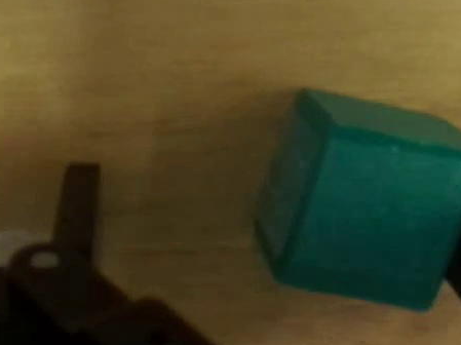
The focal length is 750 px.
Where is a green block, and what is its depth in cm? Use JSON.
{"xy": [375, 186], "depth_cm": 14.0}
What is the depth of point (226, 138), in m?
0.162
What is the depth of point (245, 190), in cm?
16.6
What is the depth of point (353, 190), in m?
0.140
